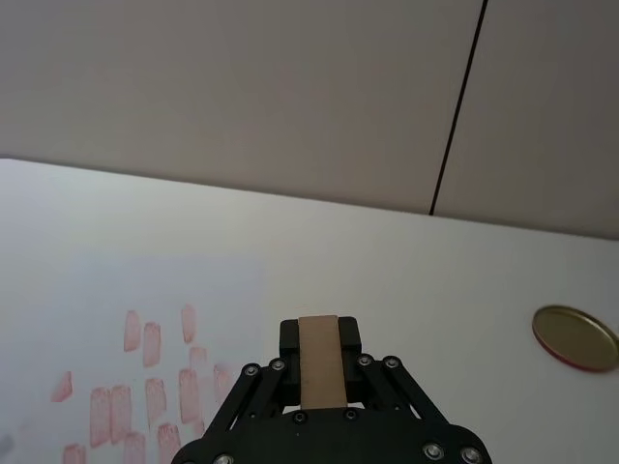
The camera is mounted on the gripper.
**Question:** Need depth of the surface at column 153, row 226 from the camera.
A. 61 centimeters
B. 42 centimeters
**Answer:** B

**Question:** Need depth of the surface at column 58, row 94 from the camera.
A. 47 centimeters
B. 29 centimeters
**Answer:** A

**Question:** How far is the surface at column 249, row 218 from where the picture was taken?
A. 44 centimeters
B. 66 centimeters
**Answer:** A

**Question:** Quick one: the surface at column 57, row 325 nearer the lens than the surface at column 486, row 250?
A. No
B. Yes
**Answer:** B

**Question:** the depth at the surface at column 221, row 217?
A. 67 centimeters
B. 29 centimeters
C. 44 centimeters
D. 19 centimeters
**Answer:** C

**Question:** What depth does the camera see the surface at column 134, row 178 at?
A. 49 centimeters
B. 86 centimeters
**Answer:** A

